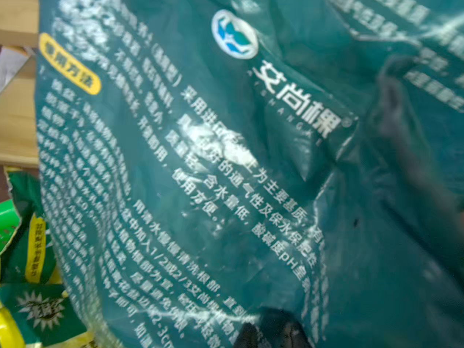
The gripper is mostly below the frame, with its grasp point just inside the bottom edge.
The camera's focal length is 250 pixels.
distance from camera to the glossy green-and-pink fertilizer bag at [263, 127] (centimetres)?
Answer: approx. 8.0 centimetres
pointing at the glossy green-and-pink fertilizer bag at [263, 127]: required horizontal and vertical move
Answer in centimetres.
Answer: left 0.2 centimetres; up 7.1 centimetres
